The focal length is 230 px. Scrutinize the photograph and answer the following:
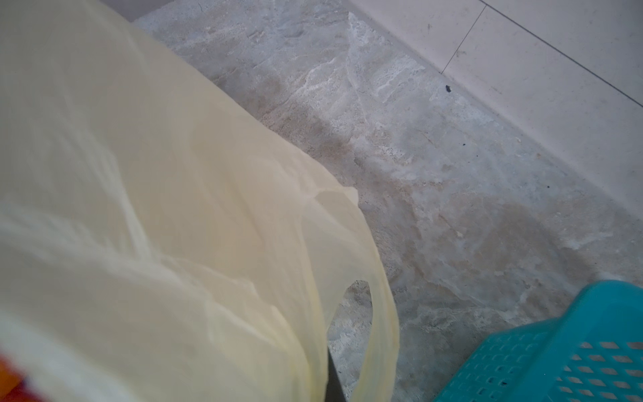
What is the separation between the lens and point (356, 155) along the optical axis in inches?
11.00

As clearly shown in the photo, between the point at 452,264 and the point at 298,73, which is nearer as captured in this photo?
the point at 452,264

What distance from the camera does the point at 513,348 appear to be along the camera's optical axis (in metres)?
0.168

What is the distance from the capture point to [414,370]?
0.212 metres

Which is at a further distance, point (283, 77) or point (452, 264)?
point (283, 77)

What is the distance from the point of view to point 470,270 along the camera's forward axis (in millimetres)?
244

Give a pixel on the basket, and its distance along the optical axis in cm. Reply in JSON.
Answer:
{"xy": [573, 347], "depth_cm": 12.6}

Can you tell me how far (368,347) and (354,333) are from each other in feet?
0.054

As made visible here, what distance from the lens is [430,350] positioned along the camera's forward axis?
0.717 feet

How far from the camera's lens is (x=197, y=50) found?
32.0 centimetres

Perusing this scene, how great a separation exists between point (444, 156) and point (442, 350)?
8.19 inches

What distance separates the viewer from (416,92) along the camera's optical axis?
319 millimetres

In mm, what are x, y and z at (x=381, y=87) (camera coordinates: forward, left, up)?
(317, -99, 164)

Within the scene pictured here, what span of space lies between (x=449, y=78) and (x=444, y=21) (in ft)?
0.221

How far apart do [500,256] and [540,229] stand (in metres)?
0.066

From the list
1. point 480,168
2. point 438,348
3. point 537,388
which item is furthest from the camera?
point 480,168

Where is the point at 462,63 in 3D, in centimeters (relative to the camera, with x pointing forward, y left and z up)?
(31.2, -20.9, 19.3)

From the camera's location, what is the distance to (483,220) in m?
0.263
